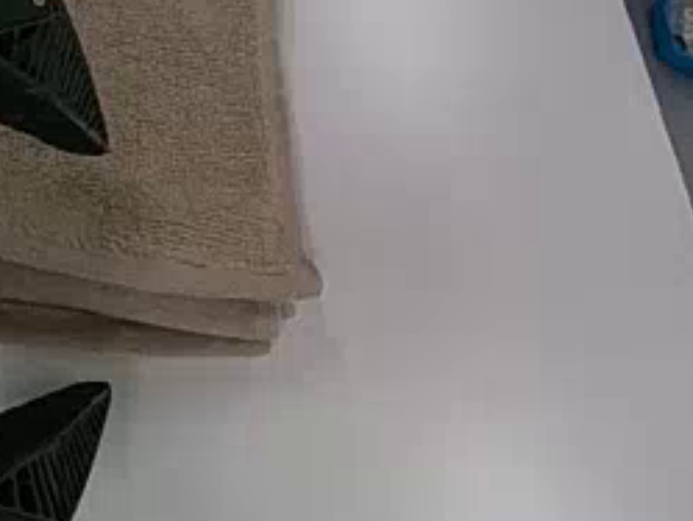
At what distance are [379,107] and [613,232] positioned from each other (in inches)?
5.55

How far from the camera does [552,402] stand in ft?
0.890

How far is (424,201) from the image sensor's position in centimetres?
27.4

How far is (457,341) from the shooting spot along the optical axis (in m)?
0.261

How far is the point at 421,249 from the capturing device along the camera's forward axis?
26.7 cm

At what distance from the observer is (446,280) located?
267 mm

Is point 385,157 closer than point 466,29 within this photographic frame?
Yes

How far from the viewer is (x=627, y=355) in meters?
0.297

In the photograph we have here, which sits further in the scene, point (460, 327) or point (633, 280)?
point (633, 280)

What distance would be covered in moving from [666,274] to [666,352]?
43 millimetres

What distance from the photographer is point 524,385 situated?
0.879 feet

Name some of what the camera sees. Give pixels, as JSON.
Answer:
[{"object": "towel", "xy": [179, 143]}]

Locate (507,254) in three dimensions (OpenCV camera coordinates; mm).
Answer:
(75, -3, 284)

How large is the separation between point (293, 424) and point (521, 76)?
0.217 metres

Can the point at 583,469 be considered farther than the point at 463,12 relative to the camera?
No

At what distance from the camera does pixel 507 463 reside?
25.4 centimetres

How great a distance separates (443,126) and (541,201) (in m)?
0.062

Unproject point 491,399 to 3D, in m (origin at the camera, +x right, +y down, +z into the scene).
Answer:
(0.062, 0.060, 0.260)
